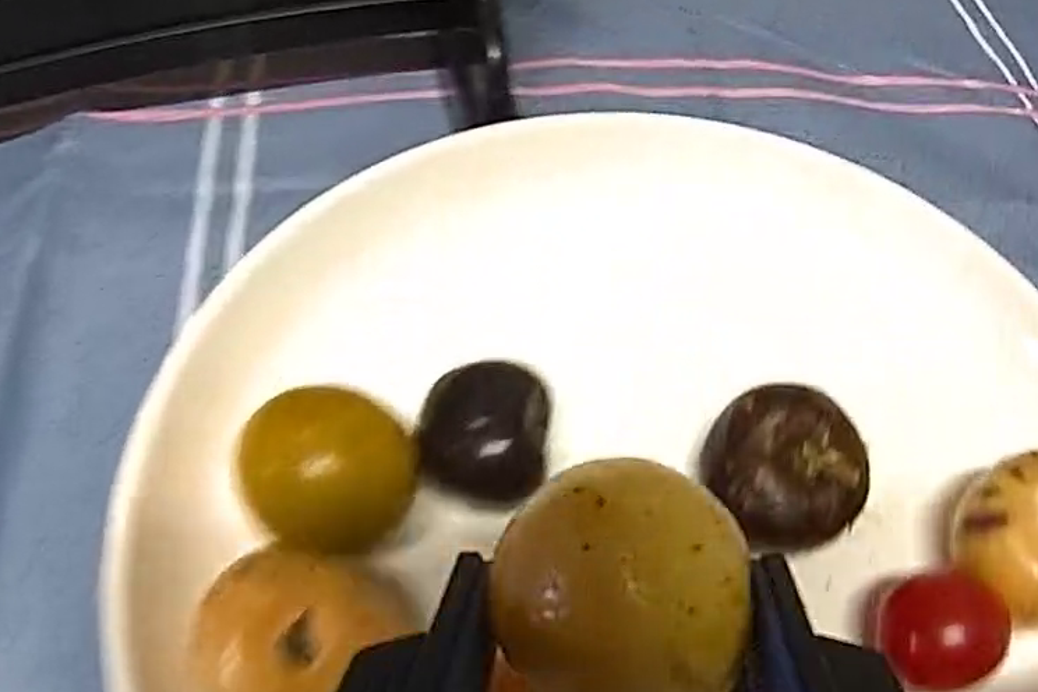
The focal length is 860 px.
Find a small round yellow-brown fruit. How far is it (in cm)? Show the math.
Position in the image: (620, 575)
Edges: (490, 597), (747, 597)
Apparent span = 747 - 490 = 257 px
Actual span ≈ 3.4 cm
Depth = focal length · actual span / apparent span = 860 · 3.4 / 257 = 11.4 cm
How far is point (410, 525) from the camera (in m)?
0.20
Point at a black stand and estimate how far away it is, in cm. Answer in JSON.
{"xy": [434, 7], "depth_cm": 26.3}
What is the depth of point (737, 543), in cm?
11.5
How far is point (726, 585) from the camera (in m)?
0.11
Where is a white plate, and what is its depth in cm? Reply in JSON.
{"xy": [659, 267], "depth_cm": 24.0}
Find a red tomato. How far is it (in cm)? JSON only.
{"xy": [946, 631], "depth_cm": 17.3}
